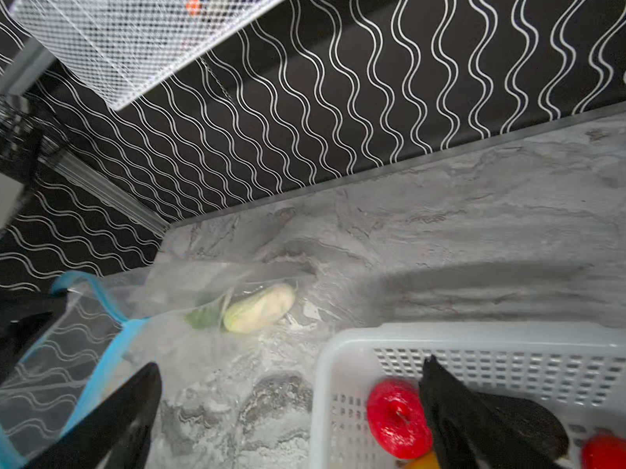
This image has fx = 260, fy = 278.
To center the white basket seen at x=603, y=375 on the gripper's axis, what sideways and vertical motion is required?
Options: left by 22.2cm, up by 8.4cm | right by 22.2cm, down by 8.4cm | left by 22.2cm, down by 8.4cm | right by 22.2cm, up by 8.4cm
right by 22.2cm, down by 8.4cm
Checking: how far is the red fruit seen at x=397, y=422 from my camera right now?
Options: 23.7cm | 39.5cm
23.7cm
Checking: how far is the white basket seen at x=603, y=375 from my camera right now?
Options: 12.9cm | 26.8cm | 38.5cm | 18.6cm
18.6cm
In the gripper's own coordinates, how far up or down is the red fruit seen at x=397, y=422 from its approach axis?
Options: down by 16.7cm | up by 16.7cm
down by 16.7cm
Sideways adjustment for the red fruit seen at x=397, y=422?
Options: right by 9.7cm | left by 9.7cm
right by 9.7cm
